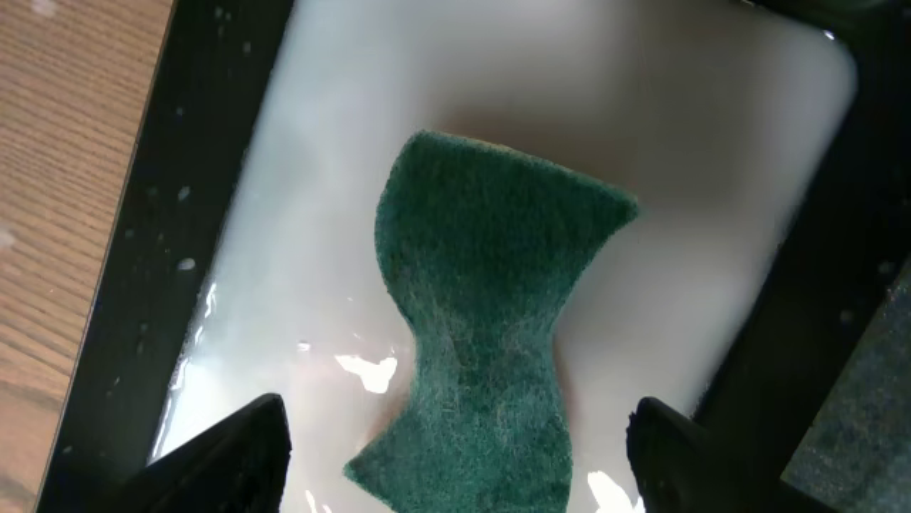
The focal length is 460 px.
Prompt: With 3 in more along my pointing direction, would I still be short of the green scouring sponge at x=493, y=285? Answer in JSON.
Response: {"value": false}

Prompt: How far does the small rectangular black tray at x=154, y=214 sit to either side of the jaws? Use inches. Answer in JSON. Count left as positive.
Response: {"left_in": 3.5}

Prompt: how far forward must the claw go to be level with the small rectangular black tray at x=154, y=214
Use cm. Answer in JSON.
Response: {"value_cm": 5.5}

